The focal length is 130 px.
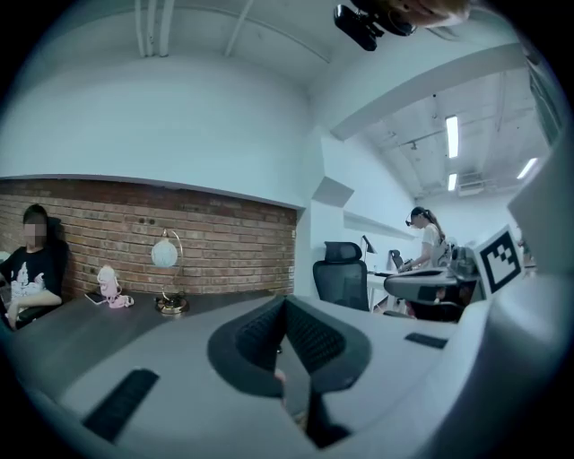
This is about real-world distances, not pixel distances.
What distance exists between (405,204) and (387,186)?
61.38 inches

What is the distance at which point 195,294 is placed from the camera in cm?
71.7

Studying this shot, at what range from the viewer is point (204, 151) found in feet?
2.293

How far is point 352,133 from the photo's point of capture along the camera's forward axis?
104.2 cm

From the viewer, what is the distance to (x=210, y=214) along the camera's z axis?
2.707ft

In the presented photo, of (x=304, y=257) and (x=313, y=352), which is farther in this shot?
(x=304, y=257)

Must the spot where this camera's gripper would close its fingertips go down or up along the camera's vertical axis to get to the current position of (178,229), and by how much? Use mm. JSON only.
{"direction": "up", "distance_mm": 54}

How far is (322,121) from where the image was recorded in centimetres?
111.7

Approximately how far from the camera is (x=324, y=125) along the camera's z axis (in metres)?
1.033

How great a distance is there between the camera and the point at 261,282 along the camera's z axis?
3.173ft

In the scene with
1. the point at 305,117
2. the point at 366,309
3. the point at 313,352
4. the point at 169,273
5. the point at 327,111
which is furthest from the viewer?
the point at 305,117

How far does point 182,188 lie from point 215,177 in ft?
0.836

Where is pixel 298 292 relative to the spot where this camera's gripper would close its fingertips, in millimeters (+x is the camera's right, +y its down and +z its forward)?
(85, 477, 951)

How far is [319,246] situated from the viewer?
1.042 meters

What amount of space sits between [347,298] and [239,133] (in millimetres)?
1433

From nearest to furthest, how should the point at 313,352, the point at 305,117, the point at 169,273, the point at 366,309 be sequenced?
the point at 313,352 < the point at 169,273 < the point at 366,309 < the point at 305,117

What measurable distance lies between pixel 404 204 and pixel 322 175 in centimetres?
356.3

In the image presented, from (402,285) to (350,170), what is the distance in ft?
3.993

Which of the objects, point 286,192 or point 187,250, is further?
point 286,192

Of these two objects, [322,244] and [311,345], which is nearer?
[311,345]

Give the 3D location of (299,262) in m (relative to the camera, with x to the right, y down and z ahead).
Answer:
(0.100, 0.274, 1.095)

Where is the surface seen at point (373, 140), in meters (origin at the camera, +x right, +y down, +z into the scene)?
(1.716, -1.767, 2.129)

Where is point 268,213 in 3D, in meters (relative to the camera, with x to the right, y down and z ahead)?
(-0.144, -0.121, 1.052)

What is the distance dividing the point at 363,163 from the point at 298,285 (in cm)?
194.7

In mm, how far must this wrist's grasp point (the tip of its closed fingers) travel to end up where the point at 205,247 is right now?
868

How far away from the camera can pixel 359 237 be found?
171.0cm

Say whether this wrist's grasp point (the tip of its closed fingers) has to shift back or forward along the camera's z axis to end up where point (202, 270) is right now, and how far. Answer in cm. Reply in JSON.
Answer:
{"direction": "forward", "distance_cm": 65.4}
